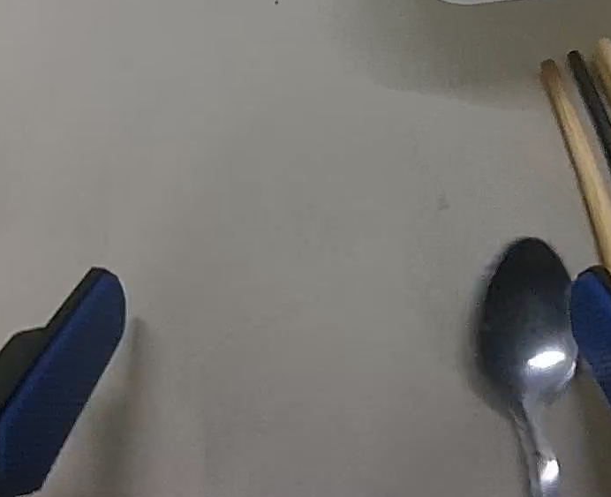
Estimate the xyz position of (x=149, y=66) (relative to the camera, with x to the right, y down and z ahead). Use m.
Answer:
(-0.053, -0.058, 0.167)

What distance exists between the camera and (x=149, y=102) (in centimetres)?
16.0

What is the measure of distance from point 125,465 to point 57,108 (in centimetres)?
11.7

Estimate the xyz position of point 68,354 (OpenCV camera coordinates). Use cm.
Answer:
(-4.4, 2.2, 9.5)

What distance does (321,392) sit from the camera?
11.8 centimetres

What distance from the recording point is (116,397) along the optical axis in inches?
4.92

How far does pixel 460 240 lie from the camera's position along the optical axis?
127 mm

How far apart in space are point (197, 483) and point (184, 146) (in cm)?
9.1

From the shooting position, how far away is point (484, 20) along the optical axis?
0.152m

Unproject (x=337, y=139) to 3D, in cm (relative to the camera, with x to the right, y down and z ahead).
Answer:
(0.9, -2.9, 14.4)

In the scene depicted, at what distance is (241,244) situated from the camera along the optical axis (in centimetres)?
13.6

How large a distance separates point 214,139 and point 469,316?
0.084 metres

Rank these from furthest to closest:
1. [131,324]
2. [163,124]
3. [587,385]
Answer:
[163,124], [131,324], [587,385]

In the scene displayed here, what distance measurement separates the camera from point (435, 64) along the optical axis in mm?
148

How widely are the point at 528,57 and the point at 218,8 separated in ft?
0.346

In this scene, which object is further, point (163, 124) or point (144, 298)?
point (163, 124)

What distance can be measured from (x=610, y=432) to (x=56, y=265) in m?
0.145

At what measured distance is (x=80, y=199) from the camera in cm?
15.0

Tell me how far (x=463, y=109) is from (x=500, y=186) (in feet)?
0.085

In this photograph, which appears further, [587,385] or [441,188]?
[441,188]

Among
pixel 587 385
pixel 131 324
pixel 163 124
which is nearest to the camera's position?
pixel 587 385

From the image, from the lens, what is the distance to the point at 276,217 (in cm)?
13.7

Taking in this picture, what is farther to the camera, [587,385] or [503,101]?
[503,101]
